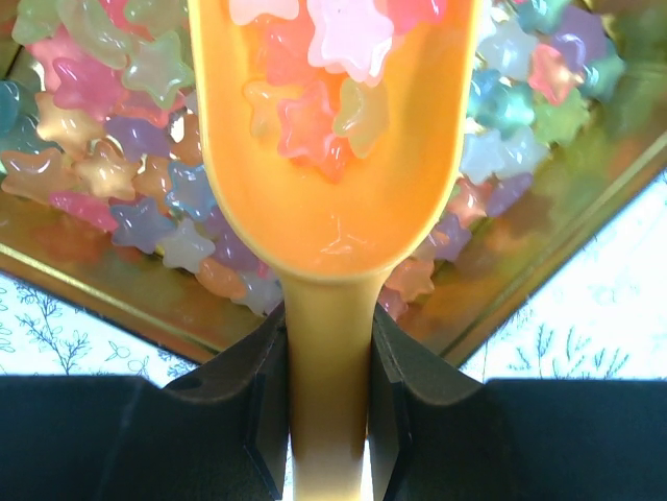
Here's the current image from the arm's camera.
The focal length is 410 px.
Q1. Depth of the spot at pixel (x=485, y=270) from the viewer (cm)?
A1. 16.3

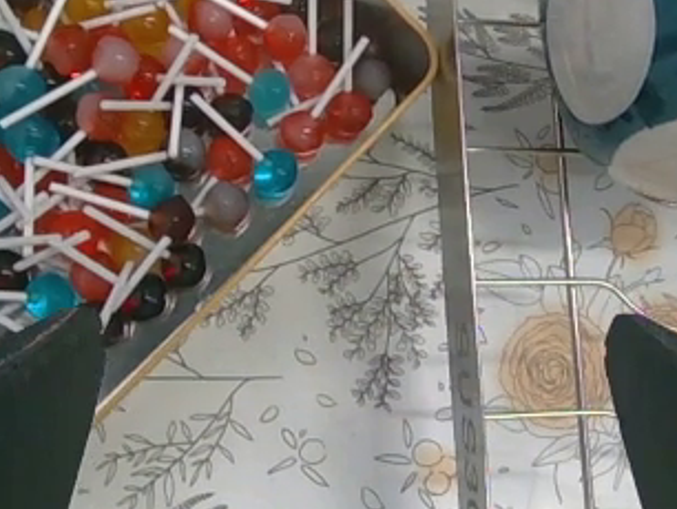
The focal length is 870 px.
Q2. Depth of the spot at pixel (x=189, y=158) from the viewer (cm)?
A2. 25.8

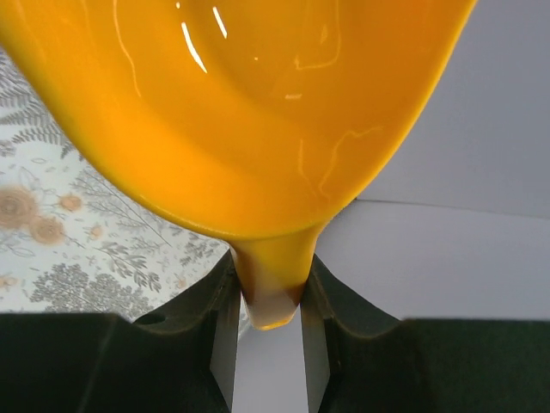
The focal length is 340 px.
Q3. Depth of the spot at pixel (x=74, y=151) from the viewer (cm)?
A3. 38.5

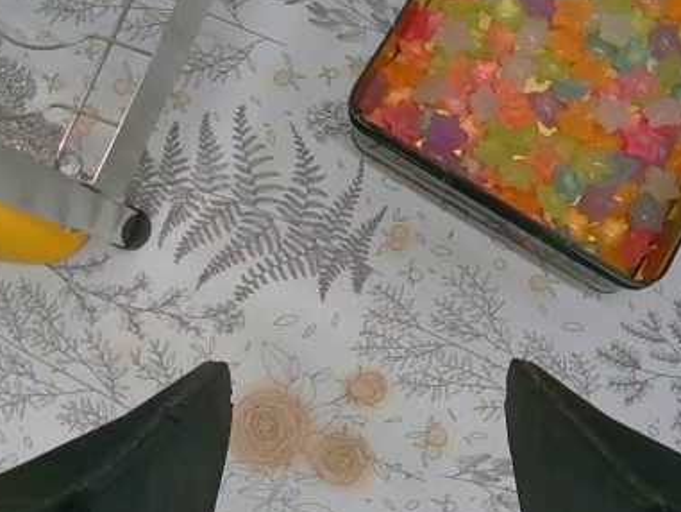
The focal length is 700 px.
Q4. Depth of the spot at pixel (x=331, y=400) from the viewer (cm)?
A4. 36.8

